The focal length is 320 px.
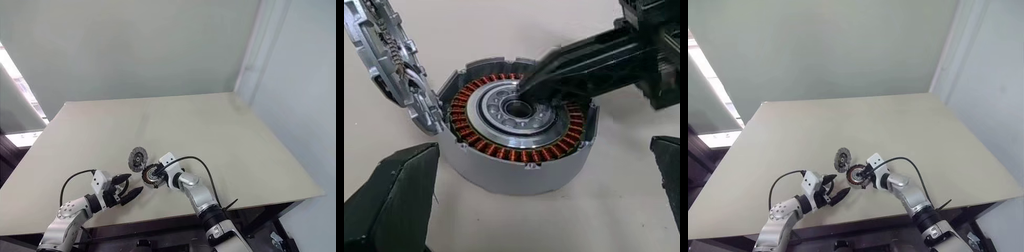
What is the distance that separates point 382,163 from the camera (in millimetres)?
80

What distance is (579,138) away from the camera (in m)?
0.160

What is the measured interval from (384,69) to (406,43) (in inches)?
1.11

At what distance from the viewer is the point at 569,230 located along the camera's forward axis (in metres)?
0.147

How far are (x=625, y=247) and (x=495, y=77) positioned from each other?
112 mm

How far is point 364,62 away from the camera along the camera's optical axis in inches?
4.01

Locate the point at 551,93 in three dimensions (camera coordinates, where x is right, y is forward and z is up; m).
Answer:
(0.020, 0.166, 0.017)

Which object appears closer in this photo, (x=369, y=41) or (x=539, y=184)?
(x=369, y=41)

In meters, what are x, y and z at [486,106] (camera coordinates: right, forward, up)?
(-0.013, 0.167, 0.010)

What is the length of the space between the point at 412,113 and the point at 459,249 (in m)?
0.059

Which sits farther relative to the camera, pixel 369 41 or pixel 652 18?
pixel 652 18

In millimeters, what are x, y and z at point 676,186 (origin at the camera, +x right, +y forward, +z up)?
(47, 92, -17)

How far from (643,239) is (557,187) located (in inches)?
1.78

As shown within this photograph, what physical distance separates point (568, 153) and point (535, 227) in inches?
1.47

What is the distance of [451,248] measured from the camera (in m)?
0.132

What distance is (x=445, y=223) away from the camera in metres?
0.140

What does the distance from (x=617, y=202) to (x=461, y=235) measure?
78mm

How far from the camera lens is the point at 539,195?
157mm

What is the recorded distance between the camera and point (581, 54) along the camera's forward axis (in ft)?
0.501

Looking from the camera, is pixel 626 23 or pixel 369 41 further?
pixel 626 23

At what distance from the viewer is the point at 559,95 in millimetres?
167
